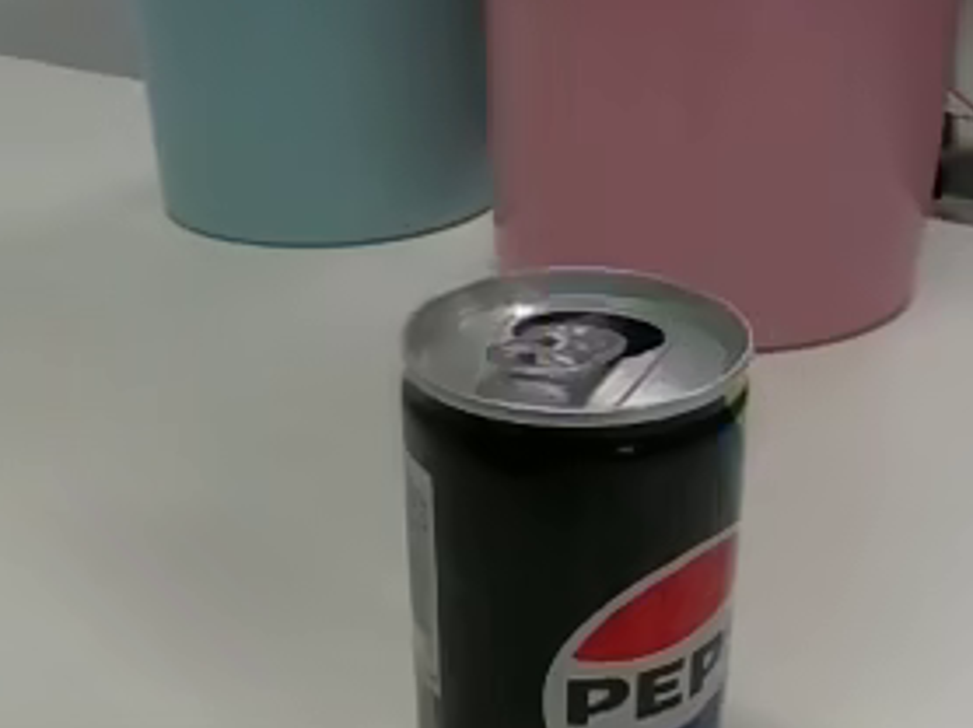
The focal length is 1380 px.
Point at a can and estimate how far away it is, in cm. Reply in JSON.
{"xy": [575, 491], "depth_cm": 18.7}
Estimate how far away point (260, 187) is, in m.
0.527
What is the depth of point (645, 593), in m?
0.197
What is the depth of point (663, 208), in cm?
42.0
